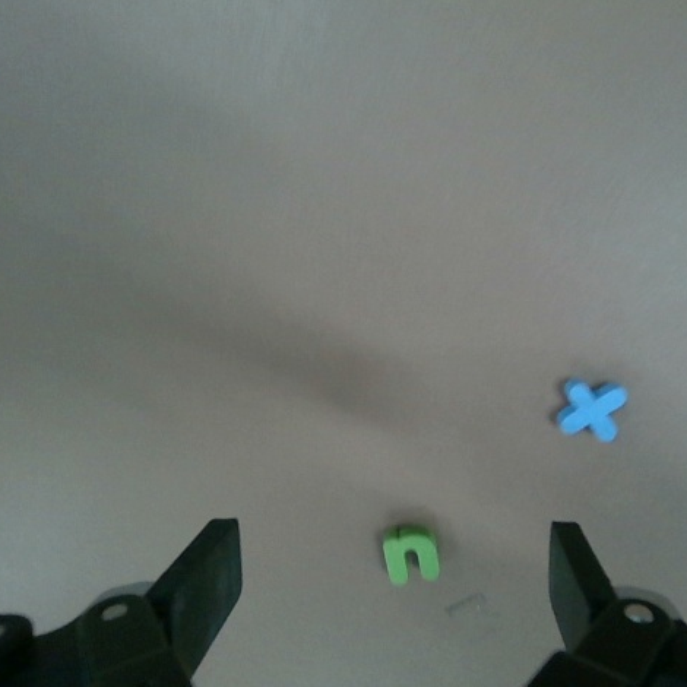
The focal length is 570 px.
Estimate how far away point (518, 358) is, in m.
0.239
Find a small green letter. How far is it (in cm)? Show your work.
Location: (407, 540)
Opposite edges: (384, 558), (436, 549)
Apparent size = sqrt((436 - 384)^2 + (558 - 549)^2) = 53 px
Real size ≈ 2.4 cm
Distance from the camera = focal length * real size / apparent size = 570 * 2.4 / 53 = 25.8 cm
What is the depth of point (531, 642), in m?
0.273
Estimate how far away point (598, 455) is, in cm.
25.0
